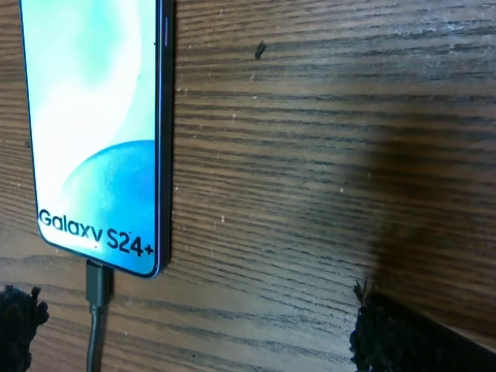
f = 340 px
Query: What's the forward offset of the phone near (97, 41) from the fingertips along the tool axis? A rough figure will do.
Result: 7 centimetres
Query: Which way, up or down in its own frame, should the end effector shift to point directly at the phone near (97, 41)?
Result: Up
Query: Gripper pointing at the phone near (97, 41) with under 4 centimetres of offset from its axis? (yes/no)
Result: No
